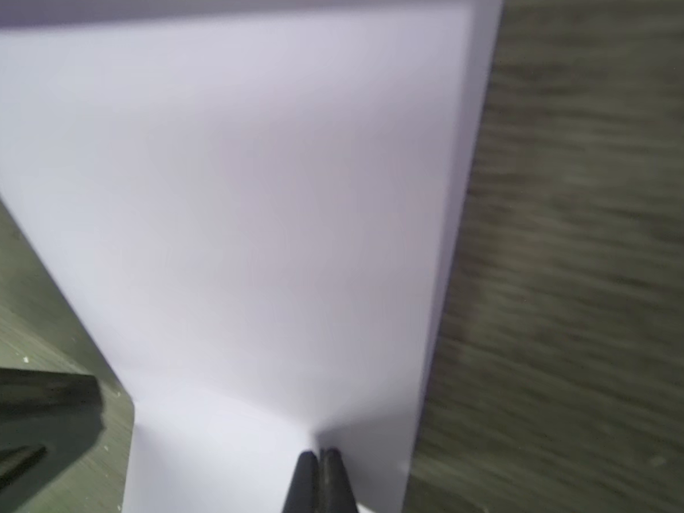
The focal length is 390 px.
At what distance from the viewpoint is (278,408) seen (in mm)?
97

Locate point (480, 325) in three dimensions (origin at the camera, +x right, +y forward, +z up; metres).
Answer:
(0.024, 0.067, -0.011)

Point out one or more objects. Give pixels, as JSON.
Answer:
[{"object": "paper", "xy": [246, 199]}]

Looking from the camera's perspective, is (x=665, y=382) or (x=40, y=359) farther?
(x=40, y=359)

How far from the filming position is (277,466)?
0.105 m

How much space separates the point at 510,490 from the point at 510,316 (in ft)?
0.109

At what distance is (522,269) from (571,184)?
1.4 centimetres

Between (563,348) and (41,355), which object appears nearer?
(563,348)

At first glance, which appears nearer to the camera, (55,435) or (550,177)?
(550,177)

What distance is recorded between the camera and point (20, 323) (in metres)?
0.172

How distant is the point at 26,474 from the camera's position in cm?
11.3

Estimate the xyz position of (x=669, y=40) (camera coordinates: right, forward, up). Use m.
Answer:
(0.038, 0.046, 0.024)

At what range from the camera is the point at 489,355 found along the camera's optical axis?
68 mm

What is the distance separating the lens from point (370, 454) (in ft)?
0.289

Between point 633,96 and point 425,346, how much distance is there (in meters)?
0.047

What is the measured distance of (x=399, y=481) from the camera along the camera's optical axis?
0.086 m

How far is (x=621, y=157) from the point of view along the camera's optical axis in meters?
0.051

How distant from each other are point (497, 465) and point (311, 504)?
0.036m
